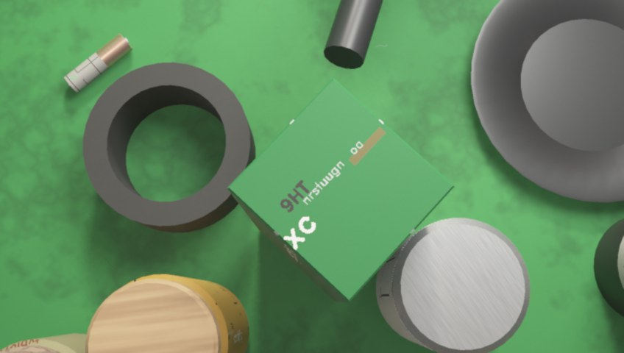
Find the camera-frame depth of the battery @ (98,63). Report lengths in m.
Maybe 0.505 m.
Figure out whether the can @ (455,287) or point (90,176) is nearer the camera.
Should be the can @ (455,287).
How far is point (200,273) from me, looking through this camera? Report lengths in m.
Close to 0.494 m.
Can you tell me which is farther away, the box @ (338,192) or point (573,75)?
Point (573,75) is further away.
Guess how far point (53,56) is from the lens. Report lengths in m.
Looks like 0.520 m.
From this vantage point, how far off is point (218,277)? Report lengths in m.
Depth: 0.494 m.
